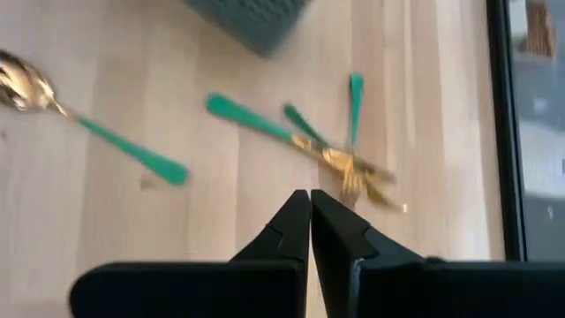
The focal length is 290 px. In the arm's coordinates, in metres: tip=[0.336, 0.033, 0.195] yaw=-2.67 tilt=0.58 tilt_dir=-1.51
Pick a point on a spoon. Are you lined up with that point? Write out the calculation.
Spoon: pixel (53, 105)
Where the gripper would land: (243, 205)
Gap right in the image ≈ -0.180 m
Gap up in the image ≈ 0.090 m
Image right, in the arm's axes = (cos(yaw), sin(yaw)) = (cos(-2.67), sin(-2.67)) = (-0.891, -0.454)
Image up, in the arm's axes = (-sin(yaw), cos(yaw)) = (0.454, -0.891)
Move = gap right · image right + gap up · image up = -0.180 · (-0.891, -0.454) + 0.090 · (0.454, -0.891) = (0.201, 0.002) m
New position = tip + move = (0.336, 0.033) + (0.201, 0.002) = (0.537, 0.035) m
Length of the move = √(0.201² + 0.002²) = 0.201 m
Lined up (within 0.02 m)? 0.201 ≥ 0.02, so no
